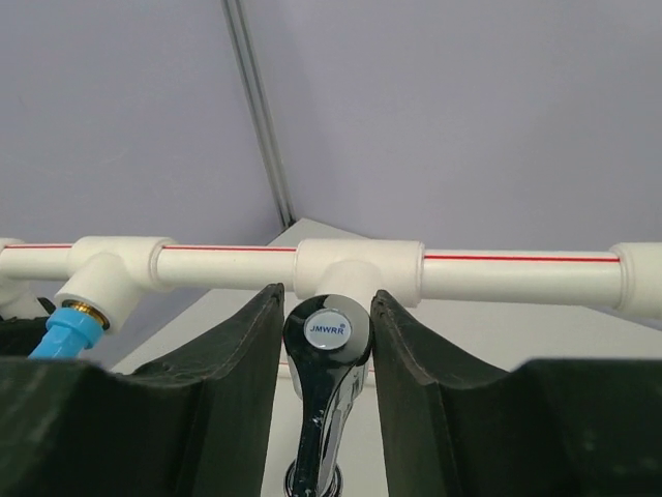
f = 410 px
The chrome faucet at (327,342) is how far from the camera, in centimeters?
12.5
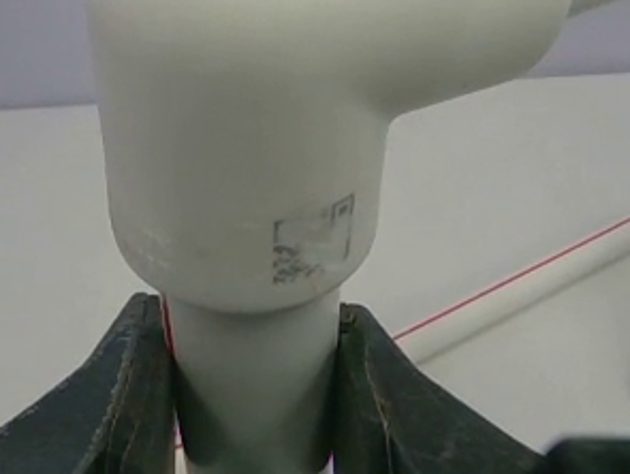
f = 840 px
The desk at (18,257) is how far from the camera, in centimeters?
58.9
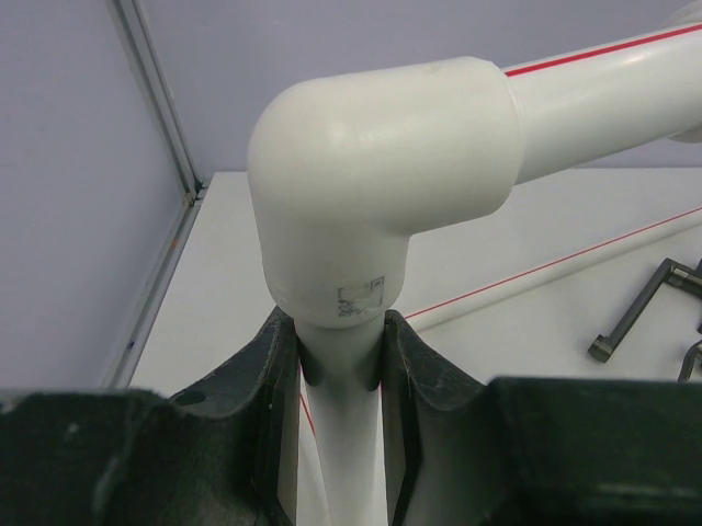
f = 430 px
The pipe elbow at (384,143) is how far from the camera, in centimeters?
8.1
